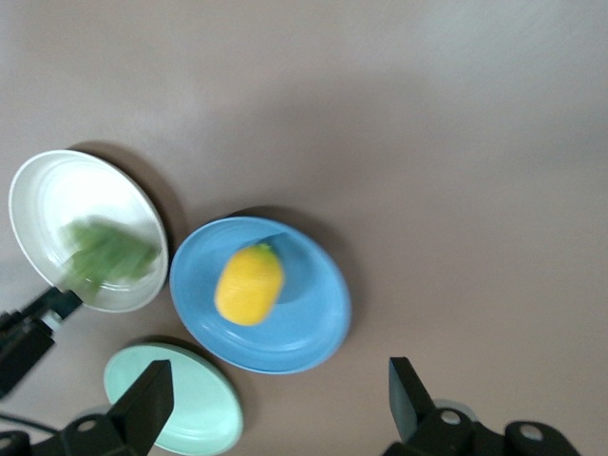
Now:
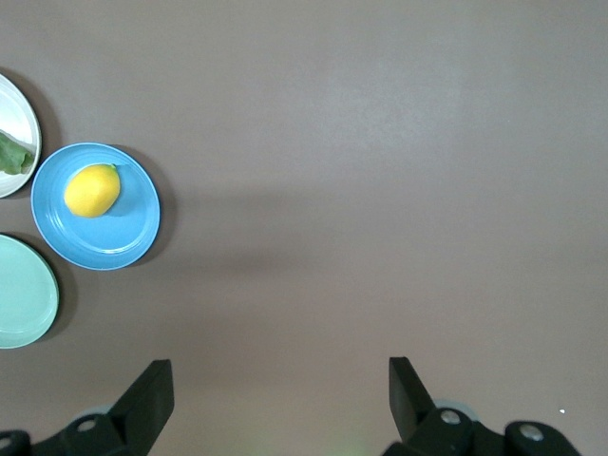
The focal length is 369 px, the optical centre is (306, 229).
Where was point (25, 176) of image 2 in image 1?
[159, 275]
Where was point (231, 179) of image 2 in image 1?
[443, 220]
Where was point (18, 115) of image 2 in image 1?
[128, 199]
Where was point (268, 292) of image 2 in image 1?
[525, 369]
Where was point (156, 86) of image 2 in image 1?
[294, 105]
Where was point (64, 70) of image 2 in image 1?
[161, 121]
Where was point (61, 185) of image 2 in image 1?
[203, 276]
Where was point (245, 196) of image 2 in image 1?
[472, 241]
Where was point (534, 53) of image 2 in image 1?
out of view
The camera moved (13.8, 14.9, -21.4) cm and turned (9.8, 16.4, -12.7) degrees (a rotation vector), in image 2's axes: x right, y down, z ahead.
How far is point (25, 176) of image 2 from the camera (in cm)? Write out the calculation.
Match in image 1: (159, 275)
Lens distortion: small
Without the rotation = (159, 275) rotated by (-9.8, -16.4, 12.7) degrees = (-7, 301)
Disparity in y = 301 − 176 = 125 px
Pixels from centre = 301 − 229 = 72 px
Depth = (focal length × move down − pixels from centre × move ahead) / disparity = (369 × 14.9 − 72 × (-21.4)) / 125 = (5498.1 − (-1540.8)) / 125 = 7038.9 / 125 = 56.3 cm
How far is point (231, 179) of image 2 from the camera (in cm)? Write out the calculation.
Match in image 1: (443, 220)
Lens distortion: small
Without the rotation = (443, 220) rotated by (-9.8, -16.4, 12.7) degrees = (325, 300)
Disparity in y = 300 − 179 = 121 px
Pixels from centre = 300 − 229 = 71 px
Depth = (focal length × move down − pixels from centre × move ahead) / disparity = (369 × 14.9 − 71 × (-21.4)) / 121 = (5498.1 − (-1519.4)) / 121 = 7017.5 / 121 = 58.0 cm
